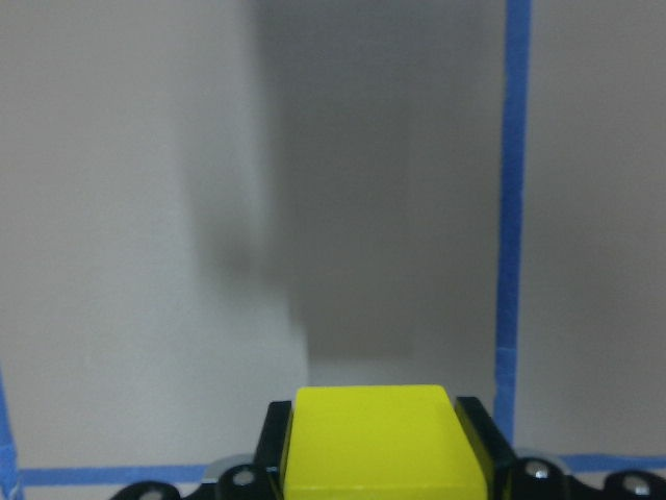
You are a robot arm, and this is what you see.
Q: Estimate the distance that separates the spot at pixel (x=128, y=69) and the spot at pixel (x=600, y=339). Use centimetres. Just the number.
A: 23.3
Q: The spot at pixel (x=128, y=69) is less than 50 centimetres from camera, true?
A: yes
Q: If I'm looking through this camera, how far away is the spot at pixel (x=334, y=349)? Use centimetres. Just the number.
A: 22.3
Q: Depth of the spot at pixel (x=600, y=339) from the viewer? Use centimetres. Just the number.
A: 22.0
Q: Compute the norm of the vector from the spot at pixel (x=27, y=395) to the spot at pixel (x=580, y=324). Use centimetres. Just the number.
A: 25.6
Q: How far is the spot at pixel (x=147, y=407) located from the spot at pixel (x=199, y=289)? Use centimetres. Just the number.
A: 6.5
Q: how far away is the spot at pixel (x=580, y=324) from the camera in this shot
Use centimetres. Just the number.
A: 21.8
Q: i need the depth for the spot at pixel (x=147, y=407)
Use centimetres. Just the number.
A: 22.8
